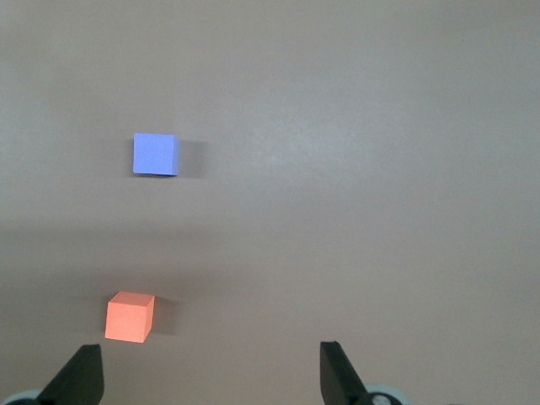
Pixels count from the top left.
the blue block sideways correction: left: 10.5 cm
vertical end effector jog to the blue block in wrist frame: up: 11.0 cm
remaining fingertip advance to the blue block: 40.5 cm
